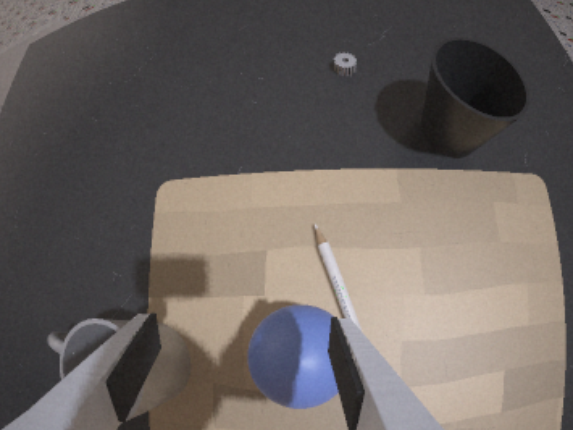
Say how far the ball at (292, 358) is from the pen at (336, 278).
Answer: 3.2 inches.
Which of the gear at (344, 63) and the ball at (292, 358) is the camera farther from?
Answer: The gear.
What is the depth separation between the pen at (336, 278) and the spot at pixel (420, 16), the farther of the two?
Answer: 3.6 inches.
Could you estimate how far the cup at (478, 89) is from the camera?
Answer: 9.5 inches.
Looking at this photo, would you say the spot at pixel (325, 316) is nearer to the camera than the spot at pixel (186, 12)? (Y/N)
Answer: Y.
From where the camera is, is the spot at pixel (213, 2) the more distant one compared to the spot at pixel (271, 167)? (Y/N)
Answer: Y.
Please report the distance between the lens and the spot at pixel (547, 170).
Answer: 9.9 inches.
